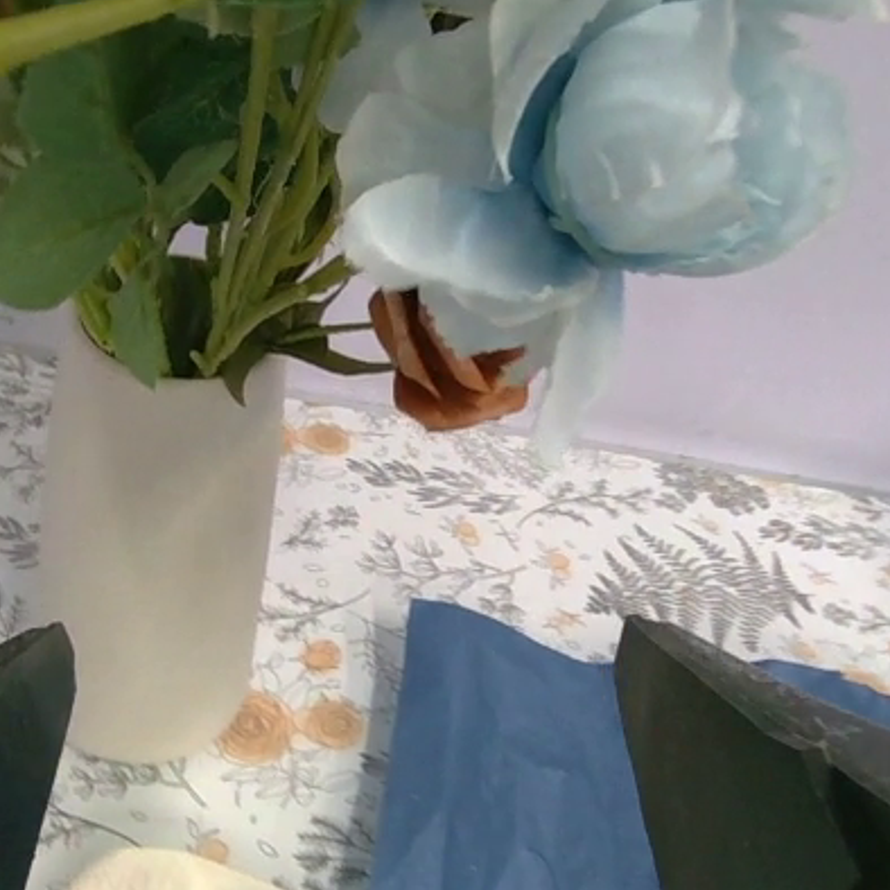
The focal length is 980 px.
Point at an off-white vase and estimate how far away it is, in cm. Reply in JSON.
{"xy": [163, 455], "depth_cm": 30.6}
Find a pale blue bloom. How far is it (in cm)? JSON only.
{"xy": [601, 138], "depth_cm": 12.3}
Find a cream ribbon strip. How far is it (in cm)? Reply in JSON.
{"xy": [136, 882], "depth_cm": 38.1}
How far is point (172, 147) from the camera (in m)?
0.214
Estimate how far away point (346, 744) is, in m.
0.466
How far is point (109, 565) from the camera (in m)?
0.342
